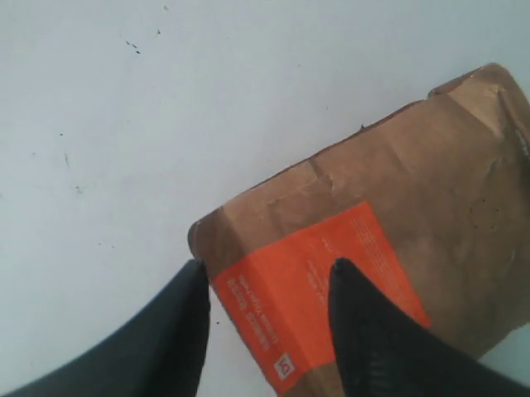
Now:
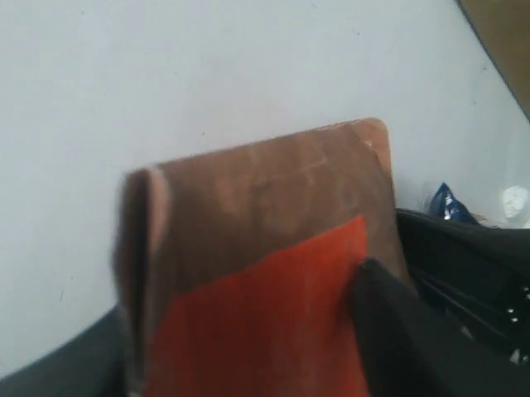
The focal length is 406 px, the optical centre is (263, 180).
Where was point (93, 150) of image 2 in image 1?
[239, 135]
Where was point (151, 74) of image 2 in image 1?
[270, 70]
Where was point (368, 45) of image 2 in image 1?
out of view
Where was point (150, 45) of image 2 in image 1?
[265, 48]
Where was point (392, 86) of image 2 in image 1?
[499, 25]
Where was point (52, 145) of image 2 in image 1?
[212, 137]
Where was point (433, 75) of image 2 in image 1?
out of view
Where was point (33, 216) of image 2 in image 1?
[208, 187]
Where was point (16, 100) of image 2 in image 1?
[185, 110]
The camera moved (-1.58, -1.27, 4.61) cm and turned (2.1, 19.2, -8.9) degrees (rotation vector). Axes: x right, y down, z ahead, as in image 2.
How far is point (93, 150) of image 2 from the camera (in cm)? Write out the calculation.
In image 1: (239, 135)
Lens distortion: small
Without the rotation = (239, 135) rotated by (-2.1, -19.2, 8.9) degrees = (102, 133)
Parallax in y = 133 - 150 = -17 px
Pixels from centre = 133 - 180 = -47 px
Depth = (focal length * move down - pixels from centre * move ahead) / parallax = (406 * (-1.27) - (-47) * 4.61) / (-17) = (-515.62 - (-216.67)) / (-17) = -298.95 / (-17) = 17.6 cm
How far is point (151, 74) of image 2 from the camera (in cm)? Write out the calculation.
In image 1: (270, 70)
Lens distortion: small
Without the rotation = (270, 70) rotated by (-2.1, -19.2, 8.9) degrees = (148, 73)
Parallax in x = 148 - 151 = -3 px, too small to triangulate
Estimated depth ~ 19.3 cm
